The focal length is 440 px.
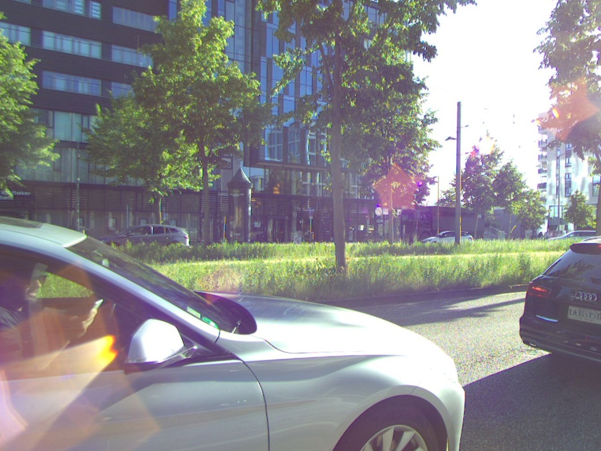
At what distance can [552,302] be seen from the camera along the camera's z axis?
429 centimetres

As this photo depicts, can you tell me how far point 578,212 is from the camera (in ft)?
165

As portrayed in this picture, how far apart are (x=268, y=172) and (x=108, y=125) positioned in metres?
30.9

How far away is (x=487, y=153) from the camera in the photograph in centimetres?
4183

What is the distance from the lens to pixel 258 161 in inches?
1848

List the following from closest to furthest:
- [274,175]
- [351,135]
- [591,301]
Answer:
[591,301]
[351,135]
[274,175]

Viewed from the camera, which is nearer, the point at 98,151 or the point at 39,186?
the point at 98,151

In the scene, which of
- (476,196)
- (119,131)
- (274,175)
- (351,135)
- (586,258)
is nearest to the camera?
(586,258)

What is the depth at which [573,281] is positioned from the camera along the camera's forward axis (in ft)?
13.6

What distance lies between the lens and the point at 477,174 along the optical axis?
140 feet

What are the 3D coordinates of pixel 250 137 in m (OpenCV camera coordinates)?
(-2.14, -3.67, 19.29)

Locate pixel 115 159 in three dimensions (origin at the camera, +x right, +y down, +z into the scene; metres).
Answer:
(-10.49, -3.65, 26.01)

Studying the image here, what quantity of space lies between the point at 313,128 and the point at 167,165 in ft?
64.9

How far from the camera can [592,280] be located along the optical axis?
3.94 meters

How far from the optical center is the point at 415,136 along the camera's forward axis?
22925 mm

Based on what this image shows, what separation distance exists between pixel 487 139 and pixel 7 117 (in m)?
38.0

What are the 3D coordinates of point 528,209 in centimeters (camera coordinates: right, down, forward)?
(2541, -173, 4741)

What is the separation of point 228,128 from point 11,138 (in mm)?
13334

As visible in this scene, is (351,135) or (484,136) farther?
(484,136)

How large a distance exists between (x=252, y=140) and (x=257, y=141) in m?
0.63

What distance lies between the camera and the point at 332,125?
29.6ft

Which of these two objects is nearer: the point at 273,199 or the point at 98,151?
the point at 98,151

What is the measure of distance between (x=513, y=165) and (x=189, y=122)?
20.0 m
